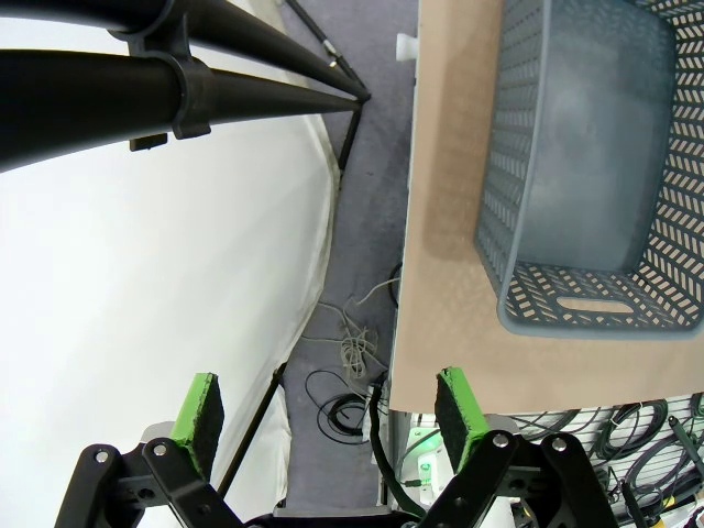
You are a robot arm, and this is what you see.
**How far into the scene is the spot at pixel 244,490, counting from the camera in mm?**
1261 millimetres

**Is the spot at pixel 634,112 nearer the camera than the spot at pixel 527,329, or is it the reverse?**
the spot at pixel 527,329

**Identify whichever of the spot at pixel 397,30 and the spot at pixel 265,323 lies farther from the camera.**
the spot at pixel 397,30

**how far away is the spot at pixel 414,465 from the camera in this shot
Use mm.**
684 millimetres

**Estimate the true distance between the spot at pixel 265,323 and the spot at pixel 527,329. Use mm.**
718 millimetres

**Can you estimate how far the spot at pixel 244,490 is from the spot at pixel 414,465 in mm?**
866 millimetres

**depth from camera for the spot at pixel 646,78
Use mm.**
279 millimetres

